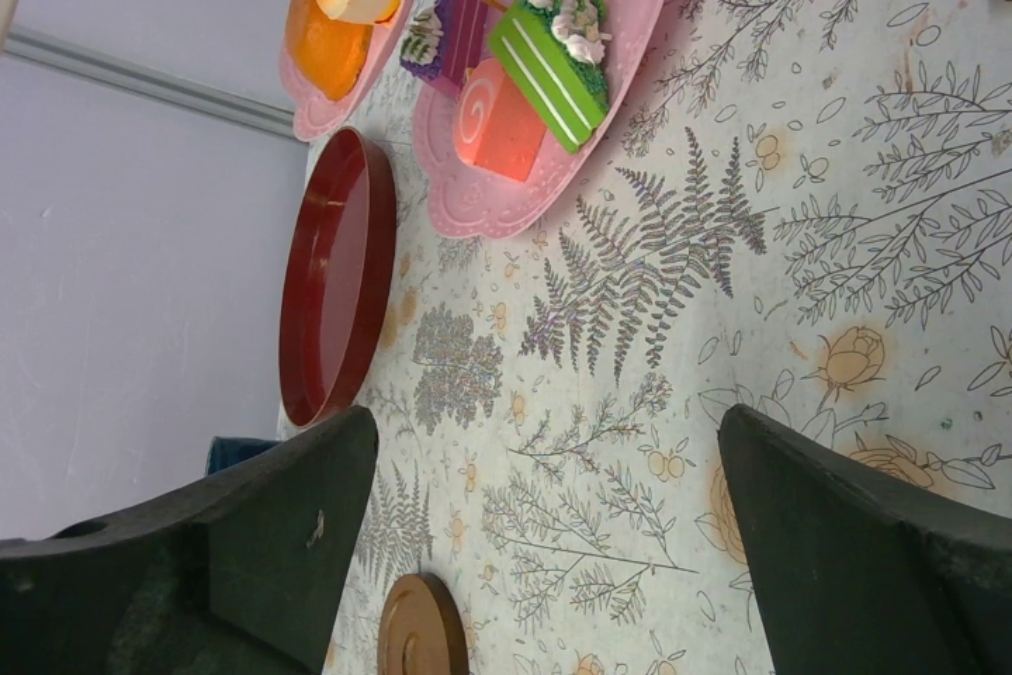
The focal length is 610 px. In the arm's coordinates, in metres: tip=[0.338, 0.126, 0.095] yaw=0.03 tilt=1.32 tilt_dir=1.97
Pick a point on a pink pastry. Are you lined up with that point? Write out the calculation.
Pink pastry: at (498, 123)
Going straight down, the gripper lands at: (774, 439)
Offset right in the picture ~ -0.120 m
Offset up in the picture ~ 0.173 m
Picture right, in the arm's axes = (cos(yaw), sin(yaw)) = (cos(0.03), sin(0.03)) = (1.000, 0.030)
Picture up, in the arm's axes = (-sin(yaw), cos(yaw)) = (-0.030, 1.000)
Move = offset right * picture right + offset up * picture up = -0.120 * (1.000, 0.030) + 0.173 * (-0.030, 1.000) = (-0.125, 0.169) m
Target = tip + move = (0.338, 0.126) + (-0.125, 0.169) = (0.213, 0.295) m
Length of the move = sqrt((-0.125)**2 + 0.169**2) = 0.210 m
Lined up (within 0.02 m)? 0.210 >= 0.02, so no
